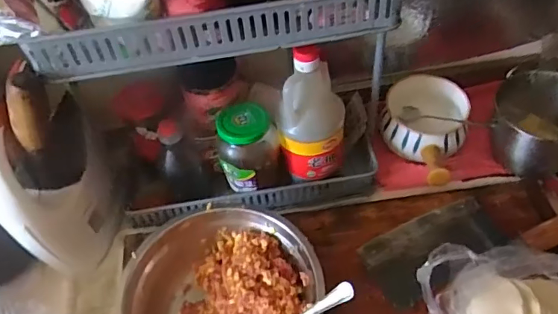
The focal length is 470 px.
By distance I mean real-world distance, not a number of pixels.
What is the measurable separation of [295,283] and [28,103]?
0.32m

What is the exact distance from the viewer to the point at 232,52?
442mm

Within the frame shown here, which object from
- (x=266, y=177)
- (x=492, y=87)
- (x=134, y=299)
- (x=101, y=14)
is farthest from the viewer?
(x=266, y=177)

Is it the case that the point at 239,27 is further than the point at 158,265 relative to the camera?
No

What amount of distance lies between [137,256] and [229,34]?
0.840 feet

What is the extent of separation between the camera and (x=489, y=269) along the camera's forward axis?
488 mm

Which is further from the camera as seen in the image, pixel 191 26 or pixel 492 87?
pixel 492 87

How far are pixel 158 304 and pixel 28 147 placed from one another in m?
0.21

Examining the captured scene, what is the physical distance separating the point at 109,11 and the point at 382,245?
1.250 feet

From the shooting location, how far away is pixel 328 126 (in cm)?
57.0

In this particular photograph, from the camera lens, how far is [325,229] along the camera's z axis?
584mm

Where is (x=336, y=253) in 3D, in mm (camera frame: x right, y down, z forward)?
(70, 117, 565)

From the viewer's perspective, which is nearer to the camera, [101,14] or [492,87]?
[101,14]

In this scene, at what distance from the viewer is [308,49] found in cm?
51.5

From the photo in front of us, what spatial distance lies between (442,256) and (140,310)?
12.68 inches

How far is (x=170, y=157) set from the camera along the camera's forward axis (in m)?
0.60

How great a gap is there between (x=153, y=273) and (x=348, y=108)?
1.198 feet

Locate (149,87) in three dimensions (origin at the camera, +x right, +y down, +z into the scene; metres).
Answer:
(-0.162, -0.086, 0.595)

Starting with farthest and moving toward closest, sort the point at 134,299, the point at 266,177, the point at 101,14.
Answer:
the point at 266,177, the point at 134,299, the point at 101,14

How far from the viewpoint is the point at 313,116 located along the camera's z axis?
56.4 cm

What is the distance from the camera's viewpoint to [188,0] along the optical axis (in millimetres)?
400

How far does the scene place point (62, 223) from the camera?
1.809 feet

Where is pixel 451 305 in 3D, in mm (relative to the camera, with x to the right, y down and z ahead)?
(174, 150, 464)
